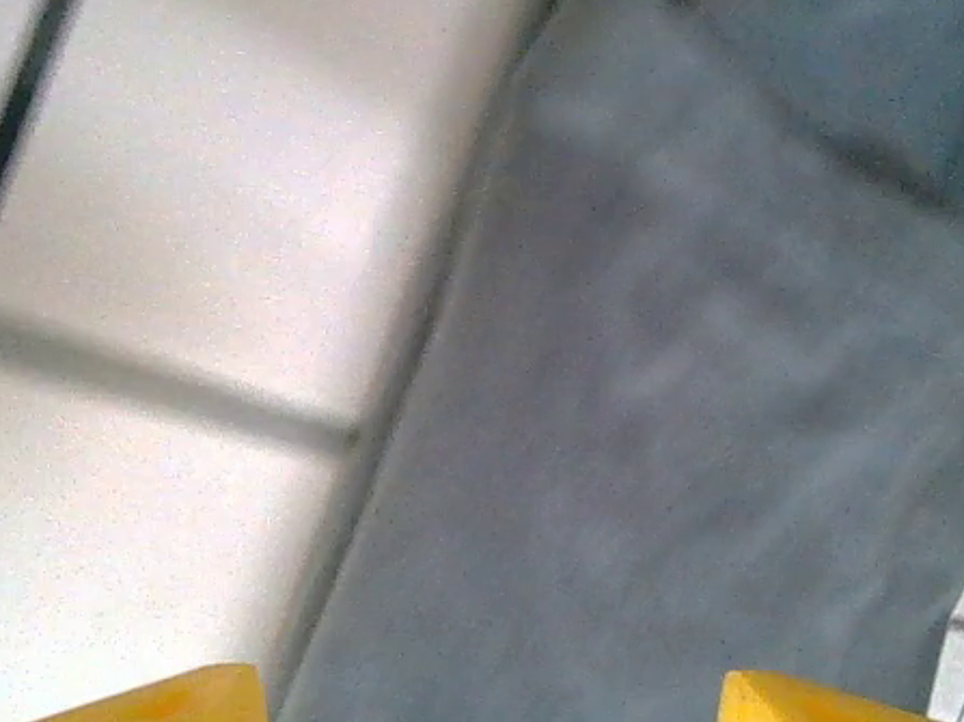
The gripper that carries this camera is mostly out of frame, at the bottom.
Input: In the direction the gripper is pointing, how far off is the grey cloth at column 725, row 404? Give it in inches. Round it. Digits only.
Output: 4
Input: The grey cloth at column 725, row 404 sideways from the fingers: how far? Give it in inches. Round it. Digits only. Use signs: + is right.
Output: 2
